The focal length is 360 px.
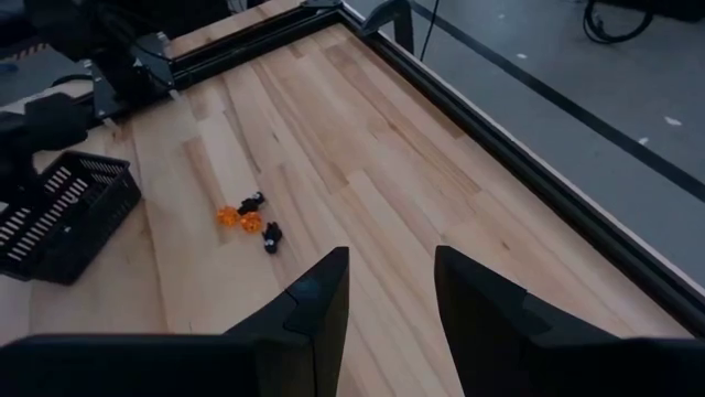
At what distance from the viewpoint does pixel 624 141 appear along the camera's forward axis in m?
1.465

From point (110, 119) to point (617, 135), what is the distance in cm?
175.0

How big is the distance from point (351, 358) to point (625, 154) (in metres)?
1.586

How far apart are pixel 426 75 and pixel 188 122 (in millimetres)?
357

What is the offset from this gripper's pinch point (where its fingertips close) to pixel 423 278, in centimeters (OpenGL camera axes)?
(5.4, -5.5, -23.4)

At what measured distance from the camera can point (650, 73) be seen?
1.653 metres

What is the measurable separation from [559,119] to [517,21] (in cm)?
82.4

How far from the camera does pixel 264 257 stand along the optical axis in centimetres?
38.2

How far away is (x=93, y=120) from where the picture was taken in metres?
0.557

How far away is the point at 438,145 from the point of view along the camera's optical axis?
440 millimetres

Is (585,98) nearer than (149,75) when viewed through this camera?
No

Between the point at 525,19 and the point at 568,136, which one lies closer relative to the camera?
the point at 568,136

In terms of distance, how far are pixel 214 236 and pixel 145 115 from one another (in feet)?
0.964

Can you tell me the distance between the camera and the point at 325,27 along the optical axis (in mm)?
643

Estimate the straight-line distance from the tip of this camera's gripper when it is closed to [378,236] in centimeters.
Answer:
26.8

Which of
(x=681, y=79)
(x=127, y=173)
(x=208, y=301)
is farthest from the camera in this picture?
(x=681, y=79)

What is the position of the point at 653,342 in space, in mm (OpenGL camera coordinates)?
(30, -14, -36)

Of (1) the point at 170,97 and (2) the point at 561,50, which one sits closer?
(1) the point at 170,97

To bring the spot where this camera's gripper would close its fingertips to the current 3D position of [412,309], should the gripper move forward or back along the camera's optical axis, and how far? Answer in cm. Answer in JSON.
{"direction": "forward", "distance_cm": 21.7}

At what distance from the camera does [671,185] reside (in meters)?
1.315

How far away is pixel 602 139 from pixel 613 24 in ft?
2.833

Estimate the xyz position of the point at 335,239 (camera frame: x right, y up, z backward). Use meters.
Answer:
(-0.022, -0.041, -0.383)

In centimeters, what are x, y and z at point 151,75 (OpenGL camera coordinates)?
(-32.7, 20.1, -57.1)

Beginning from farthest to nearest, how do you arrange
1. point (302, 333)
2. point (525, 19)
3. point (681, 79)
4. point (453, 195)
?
point (525, 19) → point (681, 79) → point (453, 195) → point (302, 333)

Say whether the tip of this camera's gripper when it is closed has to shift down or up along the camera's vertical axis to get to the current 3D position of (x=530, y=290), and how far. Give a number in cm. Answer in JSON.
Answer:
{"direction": "down", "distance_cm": 6.1}

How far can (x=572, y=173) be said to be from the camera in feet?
4.645

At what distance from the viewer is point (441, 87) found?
1.584ft
